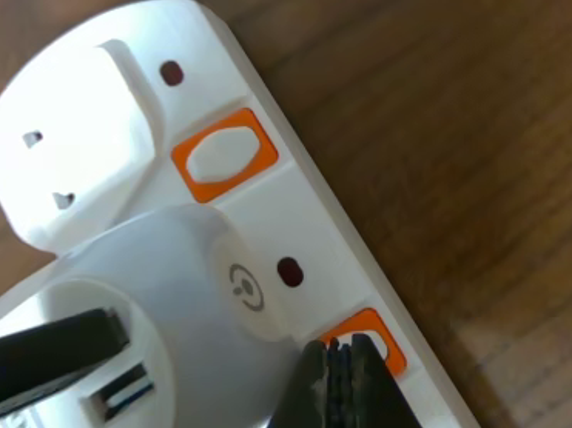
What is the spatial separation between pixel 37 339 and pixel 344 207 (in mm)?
79

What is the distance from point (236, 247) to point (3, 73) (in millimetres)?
120

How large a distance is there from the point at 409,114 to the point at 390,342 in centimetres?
5.6

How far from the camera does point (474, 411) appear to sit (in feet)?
0.397

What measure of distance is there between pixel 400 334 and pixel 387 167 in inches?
1.66

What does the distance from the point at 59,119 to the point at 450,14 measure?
0.322 ft

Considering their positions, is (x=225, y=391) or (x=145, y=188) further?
(x=145, y=188)

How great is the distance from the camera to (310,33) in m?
0.131

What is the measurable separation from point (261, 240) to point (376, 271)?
2.9cm

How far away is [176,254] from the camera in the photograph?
0.278 feet

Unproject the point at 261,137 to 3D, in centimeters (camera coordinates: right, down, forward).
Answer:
(-0.5, -1.7, 11.4)

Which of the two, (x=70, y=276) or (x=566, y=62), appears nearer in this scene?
(x=70, y=276)

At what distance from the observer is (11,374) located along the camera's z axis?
6.5 centimetres

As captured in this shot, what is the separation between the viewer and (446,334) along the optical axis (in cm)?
12.2

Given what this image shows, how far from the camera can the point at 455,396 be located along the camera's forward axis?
11.5 centimetres

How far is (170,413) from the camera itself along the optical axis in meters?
0.080

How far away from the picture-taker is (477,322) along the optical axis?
0.120 metres

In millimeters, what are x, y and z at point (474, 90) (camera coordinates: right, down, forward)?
(46, -30, 118)

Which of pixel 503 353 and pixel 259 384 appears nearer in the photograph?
pixel 259 384

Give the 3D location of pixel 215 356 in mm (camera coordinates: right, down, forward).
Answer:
(-11, 23, 81)

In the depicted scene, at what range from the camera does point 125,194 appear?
0.118 metres
